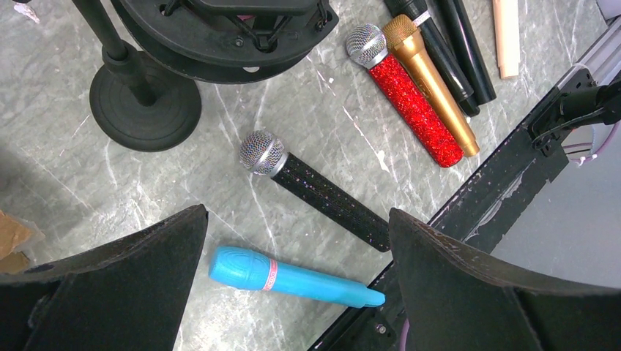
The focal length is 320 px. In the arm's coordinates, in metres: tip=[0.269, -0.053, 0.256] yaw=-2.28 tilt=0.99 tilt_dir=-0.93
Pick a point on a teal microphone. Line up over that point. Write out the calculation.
Teal microphone: at (242, 268)
Where the gripper would land: (240, 202)
Error right in the image ≈ 0.000 m
Error up in the image ≈ -0.071 m
Image right, in the arm's axes = (cos(yaw), sin(yaw)) = (cos(-2.28), sin(-2.28)) = (-0.651, -0.759)
Image up, in the arm's axes = (-sin(yaw), cos(yaw)) = (0.759, -0.651)
Move = error right × image right + error up × image up = 0.000 × (-0.651, -0.759) + (-0.071) × (0.759, -0.651) = (-0.054, 0.046) m
Target = tip + move = (0.269, -0.053) + (-0.054, 0.046) = (0.215, -0.007) m
Length of the move = √((-0.054)² + 0.046²) = 0.071 m
Lined up before the move (within 0.02 m)? 0.071 ≥ 0.02, so no
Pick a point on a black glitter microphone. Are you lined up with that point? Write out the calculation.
Black glitter microphone: at (266, 159)
Where the gripper would land: (240, 202)
Error right in the image ≈ 0.021 m
Error up in the image ≈ 0.049 m
Image right, in the arm's axes = (cos(yaw), sin(yaw)) = (cos(-2.28), sin(-2.28)) = (-0.651, -0.759)
Image up, in the arm's axes = (-sin(yaw), cos(yaw)) = (0.759, -0.651)
Move = error right × image right + error up × image up = 0.021 × (-0.651, -0.759) + 0.049 × (0.759, -0.651) = (0.024, -0.048) m
Target = tip + move = (0.269, -0.053) + (0.024, -0.048) = (0.293, -0.101) m
Length of the move = √(0.024² + (-0.048)²) = 0.054 m
Lined up (within 0.02 m)? 0.054 ≥ 0.02, so no
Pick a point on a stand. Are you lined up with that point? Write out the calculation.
Stand: at (145, 100)
Where the gripper would land: (240, 202)
Error right in the image ≈ -0.102 m
Error up in the image ≈ 0.104 m
Image right, in the arm's axes = (cos(yaw), sin(yaw)) = (cos(-2.28), sin(-2.28)) = (-0.651, -0.759)
Image up, in the arm's axes = (-sin(yaw), cos(yaw)) = (0.759, -0.651)
Move = error right × image right + error up × image up = -0.102 × (-0.651, -0.759) + 0.104 × (0.759, -0.651) = (0.145, 0.010) m
Target = tip + move = (0.269, -0.053) + (0.145, 0.010) = (0.414, -0.043) m
Length of the move = √(0.145² + 0.010²) = 0.145 m
Lined up (within 0.02 m)? 0.145 ≥ 0.02, so no
